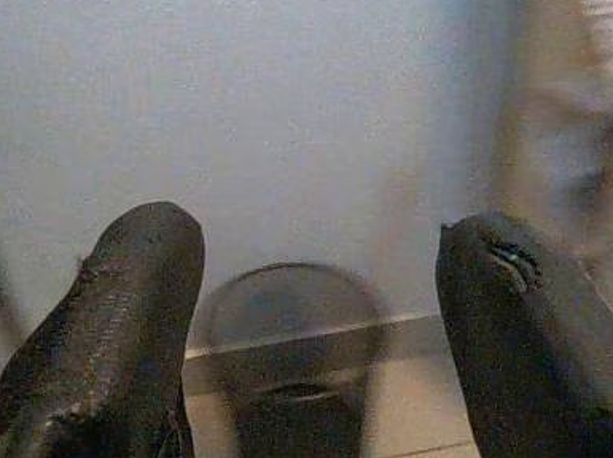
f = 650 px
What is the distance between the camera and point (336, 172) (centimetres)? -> 91 cm.
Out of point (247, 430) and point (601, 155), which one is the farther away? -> Point (247, 430).
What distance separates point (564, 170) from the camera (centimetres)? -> 77 cm.
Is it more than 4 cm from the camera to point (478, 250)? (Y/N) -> Y.
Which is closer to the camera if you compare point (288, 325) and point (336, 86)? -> Point (336, 86).
